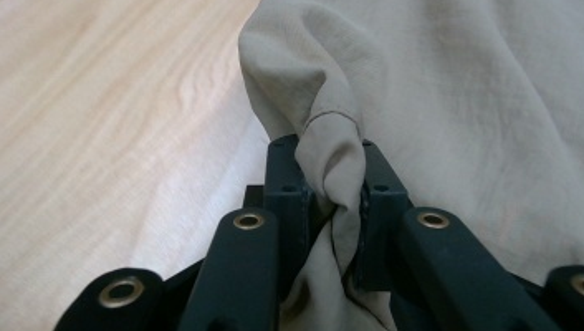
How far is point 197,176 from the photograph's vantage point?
145 millimetres

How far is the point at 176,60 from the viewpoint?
0.174m

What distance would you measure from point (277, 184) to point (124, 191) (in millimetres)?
84

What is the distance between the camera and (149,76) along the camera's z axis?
6.68 inches

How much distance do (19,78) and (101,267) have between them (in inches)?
4.24

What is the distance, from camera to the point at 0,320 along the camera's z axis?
4.78 inches

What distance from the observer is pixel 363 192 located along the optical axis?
8.9 centimetres

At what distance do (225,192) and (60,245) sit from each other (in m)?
0.064

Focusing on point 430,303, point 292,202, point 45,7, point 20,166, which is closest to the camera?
point 430,303

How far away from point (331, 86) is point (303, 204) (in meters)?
0.039

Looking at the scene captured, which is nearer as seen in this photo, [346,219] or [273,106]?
[346,219]

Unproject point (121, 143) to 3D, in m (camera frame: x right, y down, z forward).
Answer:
(-0.073, -0.009, 0.153)

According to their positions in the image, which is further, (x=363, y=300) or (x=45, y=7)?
(x=45, y=7)

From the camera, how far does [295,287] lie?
90 mm

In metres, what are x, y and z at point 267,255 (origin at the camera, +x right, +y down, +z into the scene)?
(-0.005, 0.017, 0.066)

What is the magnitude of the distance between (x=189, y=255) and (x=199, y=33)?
112mm

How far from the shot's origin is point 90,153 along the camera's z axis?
151 mm

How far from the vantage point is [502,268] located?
6.1cm

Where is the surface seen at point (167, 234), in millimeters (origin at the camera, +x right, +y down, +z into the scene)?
(-46, 26, 134)

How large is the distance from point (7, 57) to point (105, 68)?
5.2 centimetres

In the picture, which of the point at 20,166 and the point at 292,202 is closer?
the point at 292,202

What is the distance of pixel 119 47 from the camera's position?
0.179 metres

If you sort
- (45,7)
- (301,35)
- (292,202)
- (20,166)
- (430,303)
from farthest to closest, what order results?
(45,7) > (20,166) > (301,35) > (292,202) > (430,303)
